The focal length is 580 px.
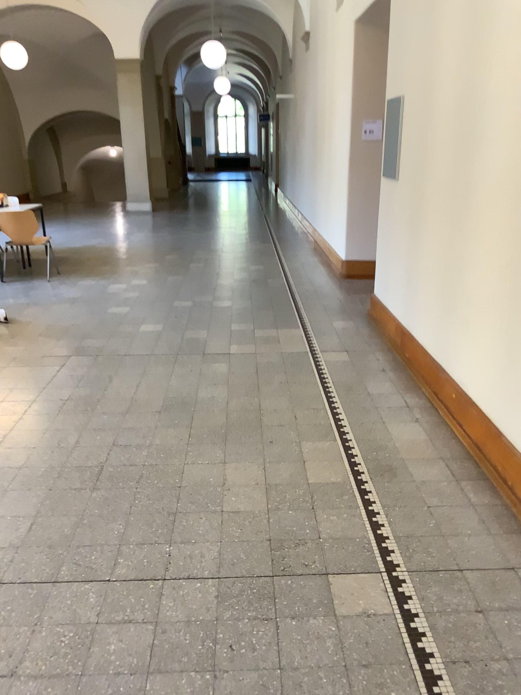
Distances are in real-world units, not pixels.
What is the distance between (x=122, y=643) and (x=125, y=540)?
1.68ft

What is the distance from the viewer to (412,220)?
414cm

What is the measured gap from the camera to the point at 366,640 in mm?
1851

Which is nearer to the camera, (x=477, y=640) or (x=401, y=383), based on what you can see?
(x=477, y=640)

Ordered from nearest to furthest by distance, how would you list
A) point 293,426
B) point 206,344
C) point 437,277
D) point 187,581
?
point 187,581 < point 293,426 < point 437,277 < point 206,344

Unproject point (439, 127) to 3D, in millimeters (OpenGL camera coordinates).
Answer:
(1087, 1280, -3475)

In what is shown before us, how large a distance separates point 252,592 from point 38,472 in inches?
51.9

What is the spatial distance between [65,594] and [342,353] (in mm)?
2782

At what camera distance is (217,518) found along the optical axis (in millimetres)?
2467

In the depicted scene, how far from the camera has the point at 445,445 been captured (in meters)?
3.04

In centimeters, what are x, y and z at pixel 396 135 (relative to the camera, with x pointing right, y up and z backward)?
(106, 158, -447)

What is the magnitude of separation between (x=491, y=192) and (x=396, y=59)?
222 centimetres

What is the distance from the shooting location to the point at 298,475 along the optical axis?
2793 millimetres

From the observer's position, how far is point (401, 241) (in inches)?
174

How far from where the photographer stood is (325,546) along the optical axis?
2293mm

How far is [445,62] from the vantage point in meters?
3.37

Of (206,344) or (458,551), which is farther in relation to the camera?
(206,344)

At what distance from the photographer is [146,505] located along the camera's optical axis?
2553 millimetres

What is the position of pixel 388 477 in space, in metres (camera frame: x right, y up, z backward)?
(0.61, -0.66, -2.75)

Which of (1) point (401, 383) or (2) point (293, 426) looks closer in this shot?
(2) point (293, 426)

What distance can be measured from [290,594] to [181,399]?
69.5 inches

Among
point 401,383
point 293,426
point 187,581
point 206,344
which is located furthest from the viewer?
point 206,344

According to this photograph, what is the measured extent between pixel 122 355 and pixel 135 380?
50cm
